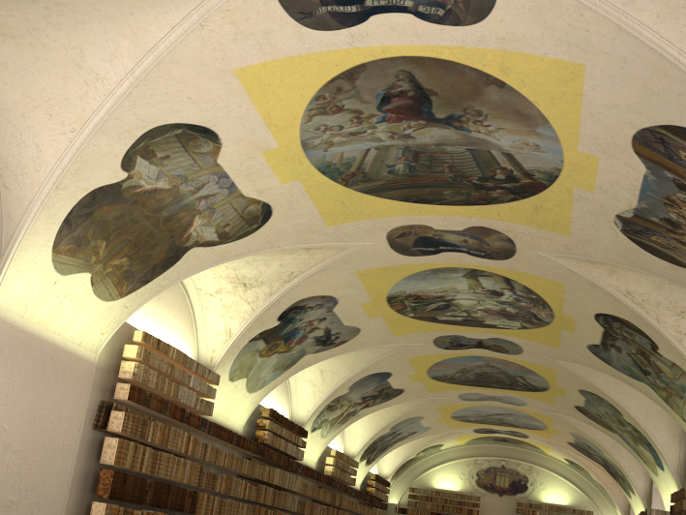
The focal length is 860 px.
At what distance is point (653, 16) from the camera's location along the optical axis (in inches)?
344

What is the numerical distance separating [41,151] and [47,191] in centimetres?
54

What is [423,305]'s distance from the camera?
20614mm

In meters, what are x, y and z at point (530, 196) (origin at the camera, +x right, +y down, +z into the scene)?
(2.94, -0.96, 13.76)

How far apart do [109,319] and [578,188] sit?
25.8 feet

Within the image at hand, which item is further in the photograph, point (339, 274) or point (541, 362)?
point (541, 362)

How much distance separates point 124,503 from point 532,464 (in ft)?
95.0

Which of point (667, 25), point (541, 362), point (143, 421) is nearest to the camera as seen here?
point (667, 25)

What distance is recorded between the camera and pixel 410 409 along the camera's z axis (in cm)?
3205

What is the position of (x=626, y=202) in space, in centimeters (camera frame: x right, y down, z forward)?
(404, -77, 1256)

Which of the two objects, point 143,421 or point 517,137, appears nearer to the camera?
point 517,137

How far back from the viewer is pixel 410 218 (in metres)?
15.6

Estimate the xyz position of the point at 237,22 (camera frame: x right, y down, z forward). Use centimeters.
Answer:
(-123, -272, 1007)

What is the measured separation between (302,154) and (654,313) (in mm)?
7519

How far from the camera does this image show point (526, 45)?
995 cm

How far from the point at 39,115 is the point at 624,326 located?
475 inches

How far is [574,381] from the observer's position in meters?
24.5

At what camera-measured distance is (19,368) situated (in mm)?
12356

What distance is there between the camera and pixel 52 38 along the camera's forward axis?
1009 centimetres

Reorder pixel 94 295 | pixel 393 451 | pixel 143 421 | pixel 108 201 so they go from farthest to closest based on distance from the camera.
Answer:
pixel 393 451 → pixel 143 421 → pixel 94 295 → pixel 108 201

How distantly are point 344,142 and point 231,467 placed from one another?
968cm

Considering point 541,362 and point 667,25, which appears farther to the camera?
point 541,362

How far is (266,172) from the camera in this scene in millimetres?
13484
